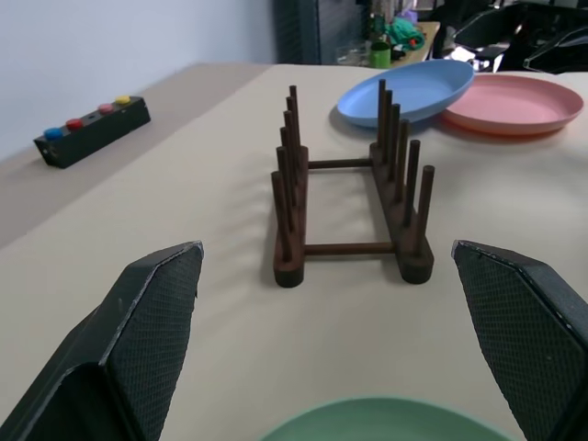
For this image, is the camera closer to the surface at (x=551, y=428) or not, when compared with the surface at (x=317, y=181)?
a) No
b) Yes
b

What's the distance from my viewpoint to the surface at (x=523, y=288)?
a) 37 millimetres
b) 72 millimetres
b

Tell me how far into the scene the surface at (x=122, y=119) sits, measured from the camera.
a) 1947 millimetres
b) 576 millimetres
c) 1059 millimetres
b

please estimate depth for the surface at (x=157, y=158)
a) 171 millimetres
b) 504 millimetres
c) 293 millimetres
d) 867 millimetres
b

How far is the surface at (x=165, y=343) from where the picture was taken?
a) 356 millimetres
b) 76 millimetres
c) 127 millimetres
d) 212 millimetres
b

How far away from the viewer does the surface at (x=559, y=279) sit?
a) 19 millimetres
b) 141 millimetres
c) 72 millimetres
d) 37 millimetres
c

